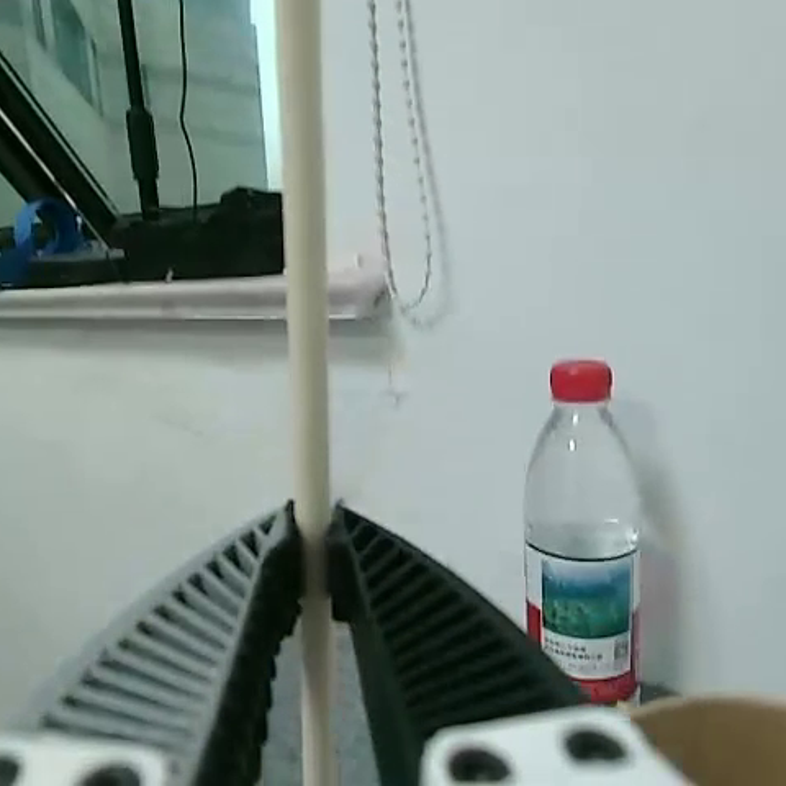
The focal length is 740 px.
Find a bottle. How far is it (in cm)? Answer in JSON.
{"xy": [582, 487], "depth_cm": 39.7}
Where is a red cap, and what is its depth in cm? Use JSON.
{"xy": [577, 380], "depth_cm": 39.0}
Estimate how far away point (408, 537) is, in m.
0.565
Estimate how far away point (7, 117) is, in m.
1.304
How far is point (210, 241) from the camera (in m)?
0.633
